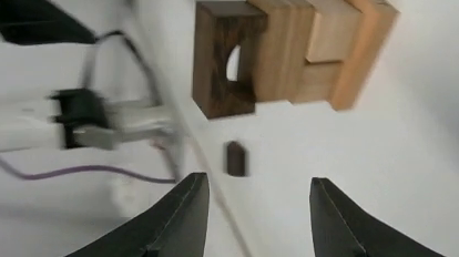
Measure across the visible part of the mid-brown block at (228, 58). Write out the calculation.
Physical span ≈ 6.3 cm
Edge pixels: (226, 116), (231, 0)
Apparent span = sqrt((231 - 226)^2 + (116 - 0)^2) = 116 px
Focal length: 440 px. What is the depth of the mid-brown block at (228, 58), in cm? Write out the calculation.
Depth = focal length * physical span / apparent span = 440 * 6.3 / 116 = 23.9 cm
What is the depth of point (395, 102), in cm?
25.6
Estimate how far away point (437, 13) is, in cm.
22.0
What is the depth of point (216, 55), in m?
0.225
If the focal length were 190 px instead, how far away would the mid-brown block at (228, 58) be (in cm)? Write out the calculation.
Depth = focal length * physical span / apparent span = 190 * 6.3 / 116 = 10.3 cm
